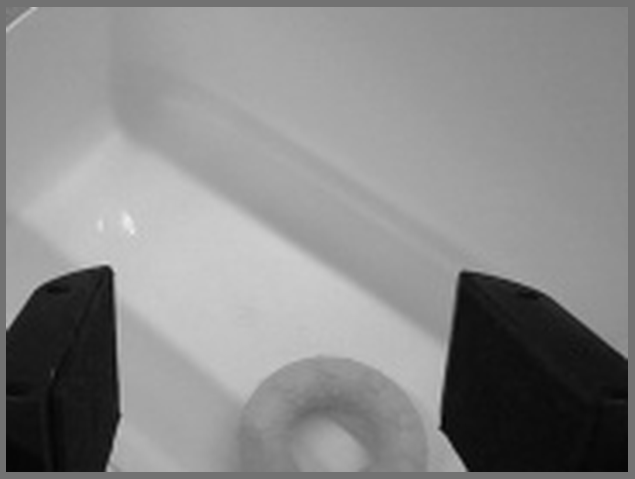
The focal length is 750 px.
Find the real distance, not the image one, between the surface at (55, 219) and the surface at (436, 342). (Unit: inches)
7.1
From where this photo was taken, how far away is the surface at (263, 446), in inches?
10.9
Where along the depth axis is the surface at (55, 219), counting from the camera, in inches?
13.4
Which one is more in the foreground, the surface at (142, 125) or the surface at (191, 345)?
surface at (191, 345)
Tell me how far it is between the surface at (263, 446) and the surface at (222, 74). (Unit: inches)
6.8
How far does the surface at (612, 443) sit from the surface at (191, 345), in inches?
10.0
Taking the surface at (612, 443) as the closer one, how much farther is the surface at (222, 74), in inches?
10.9
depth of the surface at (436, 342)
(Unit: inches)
12.5
